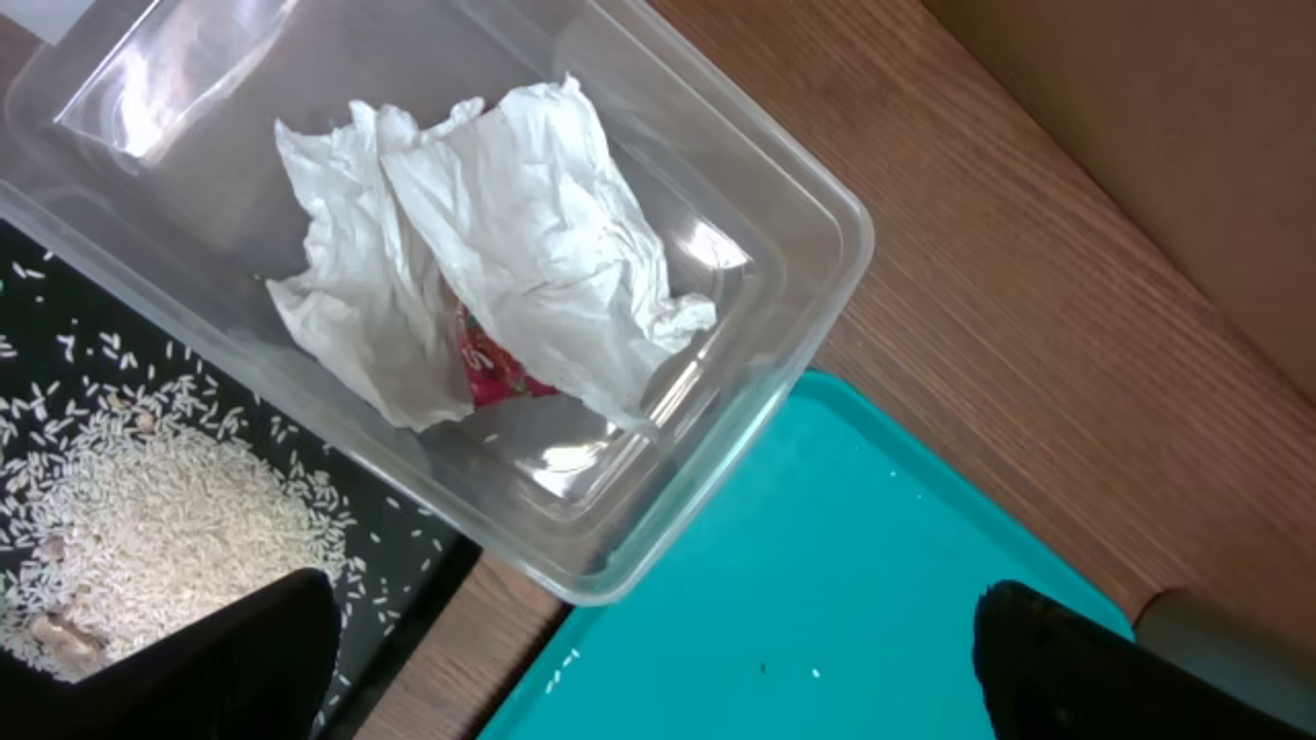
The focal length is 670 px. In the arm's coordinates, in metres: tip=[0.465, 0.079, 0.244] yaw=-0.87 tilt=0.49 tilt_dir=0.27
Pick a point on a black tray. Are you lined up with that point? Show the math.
Black tray: at (56, 299)
Going straight down, the gripper lands at: (556, 432)
Gap right in the picture ≈ -0.219 m
Gap up in the picture ≈ 0.062 m
Picture right, in the arm's axes = (cos(yaw), sin(yaw)) = (cos(-0.87), sin(-0.87)) = (0.645, -0.764)
Picture up, in the arm's axes = (-sin(yaw), cos(yaw)) = (0.764, 0.645)
Move = gap right * picture right + gap up * picture up = -0.219 * (0.645, -0.764) + 0.062 * (0.764, 0.645) = (-0.094, 0.207) m
New position = tip + move = (0.465, 0.079) + (-0.094, 0.207) = (0.371, 0.286) m
Distance to move = sqrt((-0.094)^2 + 0.207^2) = 0.227 m
Lined up (within 0.02 m)? 0.227 >= 0.02, so no
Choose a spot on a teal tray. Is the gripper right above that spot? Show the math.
Teal tray: at (788, 634)
Going straight down, the gripper lands at: (556, 432)
Gap right in the picture ≈ 0.124 m
Gap up in the picture ≈ -0.112 m
Picture right, in the arm's axes = (cos(yaw), sin(yaw)) = (cos(-0.87), sin(-0.87)) = (0.645, -0.764)
Picture up, in the arm's axes = (-sin(yaw), cos(yaw)) = (0.764, 0.645)
Move = gap right * picture right + gap up * picture up = 0.124 * (0.645, -0.764) + (-0.112) * (0.764, 0.645) = (-0.006, -0.167) m
New position = tip + move = (0.465, 0.079) + (-0.006, -0.167) = (0.459, -0.088) m
Distance to move = sqrt((-0.006)^2 + (-0.167)^2) = 0.167 m
Lined up (within 0.02 m)? 0.167 >= 0.02, so no
